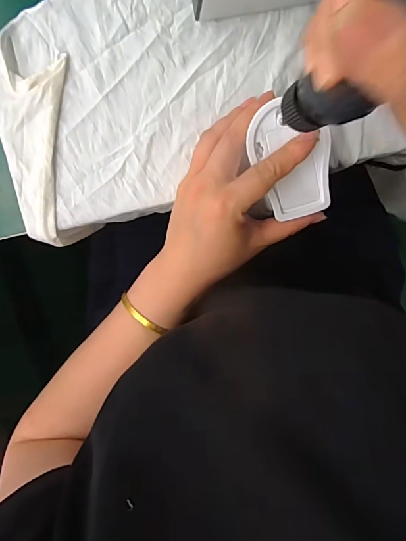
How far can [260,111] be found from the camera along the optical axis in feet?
0.919

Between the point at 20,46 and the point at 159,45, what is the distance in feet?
0.374

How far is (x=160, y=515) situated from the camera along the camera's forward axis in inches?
7.53

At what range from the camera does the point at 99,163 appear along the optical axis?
1.092 feet

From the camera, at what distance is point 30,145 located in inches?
12.70

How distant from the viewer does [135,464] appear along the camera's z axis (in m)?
0.209

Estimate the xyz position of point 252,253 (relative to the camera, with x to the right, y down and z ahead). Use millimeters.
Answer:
(39, -14, 314)

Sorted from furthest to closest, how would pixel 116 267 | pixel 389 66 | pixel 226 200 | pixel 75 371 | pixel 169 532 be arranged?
pixel 116 267, pixel 75 371, pixel 226 200, pixel 169 532, pixel 389 66

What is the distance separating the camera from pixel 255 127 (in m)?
0.284

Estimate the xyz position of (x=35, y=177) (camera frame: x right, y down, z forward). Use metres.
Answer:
(-0.143, -0.080, 0.327)

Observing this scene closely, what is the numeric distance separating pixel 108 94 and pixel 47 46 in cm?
6.3

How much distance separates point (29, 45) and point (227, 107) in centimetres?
17.1

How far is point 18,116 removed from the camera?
0.315 meters

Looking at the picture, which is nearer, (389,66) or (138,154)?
(389,66)

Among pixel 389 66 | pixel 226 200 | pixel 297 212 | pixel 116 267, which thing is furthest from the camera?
pixel 116 267

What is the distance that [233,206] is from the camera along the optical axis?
10.98 inches

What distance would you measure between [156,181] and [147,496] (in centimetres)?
23.6

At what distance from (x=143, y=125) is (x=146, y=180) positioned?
0.047 m

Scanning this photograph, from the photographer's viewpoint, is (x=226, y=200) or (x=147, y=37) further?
(x=147, y=37)

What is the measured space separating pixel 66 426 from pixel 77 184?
206mm

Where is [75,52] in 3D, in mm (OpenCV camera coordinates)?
(-106, -180, 313)

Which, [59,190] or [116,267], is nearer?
[59,190]

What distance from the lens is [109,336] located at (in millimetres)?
348
